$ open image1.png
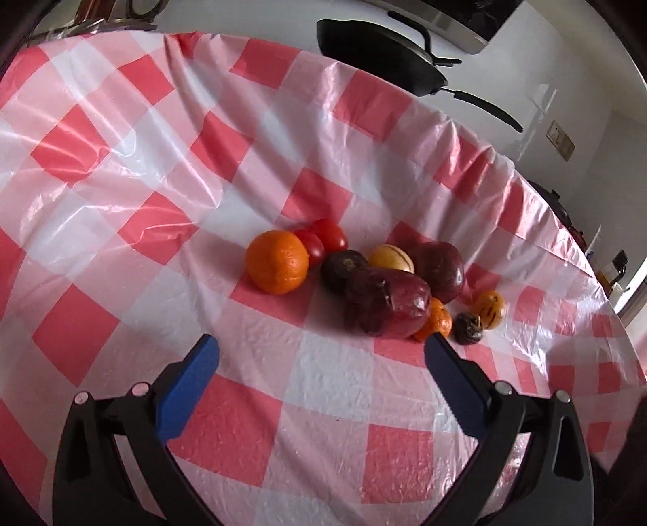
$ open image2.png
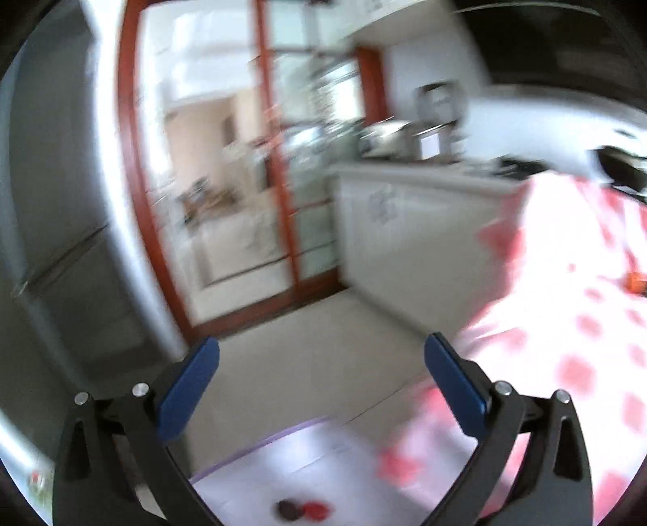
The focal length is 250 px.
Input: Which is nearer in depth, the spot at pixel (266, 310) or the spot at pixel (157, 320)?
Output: the spot at pixel (157, 320)
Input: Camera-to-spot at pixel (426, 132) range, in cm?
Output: roughly 88.4 centimetres
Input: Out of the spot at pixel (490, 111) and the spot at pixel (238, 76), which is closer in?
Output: the spot at pixel (490, 111)
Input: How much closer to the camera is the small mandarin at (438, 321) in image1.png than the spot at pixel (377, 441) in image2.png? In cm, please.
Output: 52.3 centimetres
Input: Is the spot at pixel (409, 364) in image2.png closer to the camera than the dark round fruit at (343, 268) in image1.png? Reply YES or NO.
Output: NO
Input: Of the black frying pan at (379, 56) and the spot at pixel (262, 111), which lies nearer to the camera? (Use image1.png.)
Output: the spot at pixel (262, 111)
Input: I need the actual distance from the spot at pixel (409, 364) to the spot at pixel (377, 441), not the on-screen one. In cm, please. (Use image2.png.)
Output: roughly 39.7 centimetres
